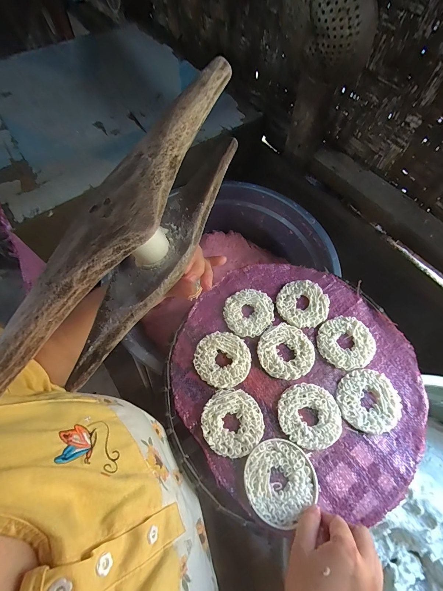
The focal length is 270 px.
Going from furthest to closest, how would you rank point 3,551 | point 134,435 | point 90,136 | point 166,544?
point 90,136 → point 134,435 → point 166,544 → point 3,551

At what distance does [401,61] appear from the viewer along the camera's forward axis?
487 mm

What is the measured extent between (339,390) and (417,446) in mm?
107

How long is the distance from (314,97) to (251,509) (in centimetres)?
66.1

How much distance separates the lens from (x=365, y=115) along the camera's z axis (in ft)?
1.927

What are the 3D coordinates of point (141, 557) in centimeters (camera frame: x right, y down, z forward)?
(-6.3, 20.5, 20.9)

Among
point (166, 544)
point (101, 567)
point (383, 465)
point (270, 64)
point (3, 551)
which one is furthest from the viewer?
point (270, 64)

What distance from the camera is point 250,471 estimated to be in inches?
12.84

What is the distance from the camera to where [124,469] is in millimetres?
242

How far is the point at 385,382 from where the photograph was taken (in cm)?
37.1

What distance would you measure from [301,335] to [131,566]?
0.311 meters

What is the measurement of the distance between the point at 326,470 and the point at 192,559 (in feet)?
0.603

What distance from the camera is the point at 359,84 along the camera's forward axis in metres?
0.559

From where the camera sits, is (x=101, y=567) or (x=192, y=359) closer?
(x=101, y=567)

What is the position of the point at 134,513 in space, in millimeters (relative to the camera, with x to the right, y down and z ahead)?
(-73, 184, 225)

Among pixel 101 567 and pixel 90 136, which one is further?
pixel 90 136

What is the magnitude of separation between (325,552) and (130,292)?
0.292 meters

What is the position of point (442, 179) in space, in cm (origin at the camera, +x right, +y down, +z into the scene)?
(43.8, -23.1, 53.1)

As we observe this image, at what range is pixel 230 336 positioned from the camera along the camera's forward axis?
405mm

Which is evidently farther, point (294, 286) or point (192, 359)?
point (294, 286)

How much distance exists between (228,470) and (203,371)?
0.409 feet

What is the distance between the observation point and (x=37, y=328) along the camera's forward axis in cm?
17.3

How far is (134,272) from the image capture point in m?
0.238
